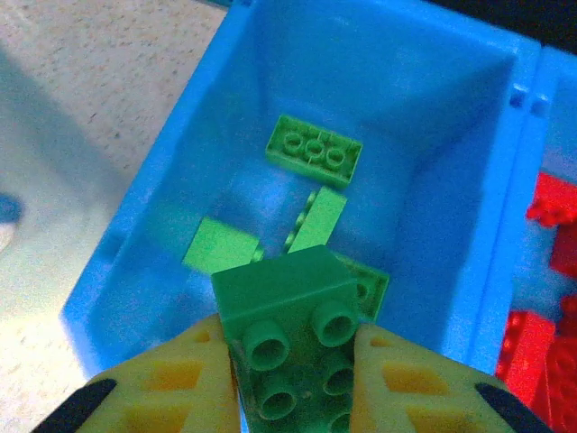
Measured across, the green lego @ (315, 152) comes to 34 mm.
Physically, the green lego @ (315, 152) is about 64 mm in length.
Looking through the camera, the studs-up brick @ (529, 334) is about 216 mm away.
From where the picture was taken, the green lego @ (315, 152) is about 255 mm away.
